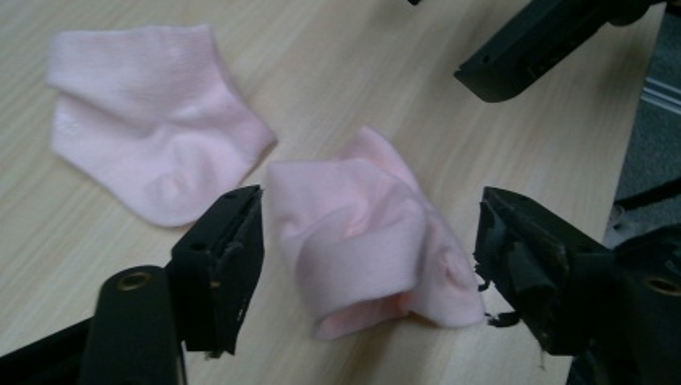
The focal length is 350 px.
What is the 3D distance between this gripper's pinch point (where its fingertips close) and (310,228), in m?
0.032

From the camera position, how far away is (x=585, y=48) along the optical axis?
20.4 centimetres

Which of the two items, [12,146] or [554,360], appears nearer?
[554,360]

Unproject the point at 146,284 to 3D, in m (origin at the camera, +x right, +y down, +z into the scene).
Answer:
(-0.037, 0.017, 0.066)

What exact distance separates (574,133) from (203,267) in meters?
0.193

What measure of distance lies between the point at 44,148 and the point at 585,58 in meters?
0.302

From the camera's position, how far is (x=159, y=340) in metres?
0.053

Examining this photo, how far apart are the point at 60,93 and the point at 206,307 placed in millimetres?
160

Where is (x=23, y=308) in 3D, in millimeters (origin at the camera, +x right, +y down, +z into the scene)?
(-135, 49, 148)

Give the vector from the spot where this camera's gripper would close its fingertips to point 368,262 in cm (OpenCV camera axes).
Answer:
(-0.1, 1.4, -0.7)

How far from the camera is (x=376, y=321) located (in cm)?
14.4

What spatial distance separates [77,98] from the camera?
163 mm

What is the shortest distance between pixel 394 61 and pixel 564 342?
0.169 meters

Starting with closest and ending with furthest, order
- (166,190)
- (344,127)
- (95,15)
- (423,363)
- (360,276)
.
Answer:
(360,276) < (423,363) < (166,190) < (344,127) < (95,15)

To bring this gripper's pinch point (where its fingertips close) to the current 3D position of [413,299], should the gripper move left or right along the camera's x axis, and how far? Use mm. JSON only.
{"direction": "right", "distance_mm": 20}

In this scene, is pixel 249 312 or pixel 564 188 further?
pixel 564 188

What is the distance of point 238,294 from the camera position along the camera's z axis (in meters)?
0.081

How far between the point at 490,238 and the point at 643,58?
0.196m

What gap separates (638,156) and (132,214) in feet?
3.418

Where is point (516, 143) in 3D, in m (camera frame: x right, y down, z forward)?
(0.091, -0.025, 0.179)

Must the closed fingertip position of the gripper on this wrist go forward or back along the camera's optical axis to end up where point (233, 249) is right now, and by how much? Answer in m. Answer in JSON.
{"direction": "back", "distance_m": 0.037}

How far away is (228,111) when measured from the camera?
16.6 centimetres

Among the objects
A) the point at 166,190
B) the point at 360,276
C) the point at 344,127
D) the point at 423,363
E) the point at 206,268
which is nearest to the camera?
the point at 206,268

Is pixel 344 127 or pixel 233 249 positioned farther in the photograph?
pixel 344 127

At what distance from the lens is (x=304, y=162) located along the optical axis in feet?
0.528

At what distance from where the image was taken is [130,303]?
0.199 ft

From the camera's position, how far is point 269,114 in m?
0.186
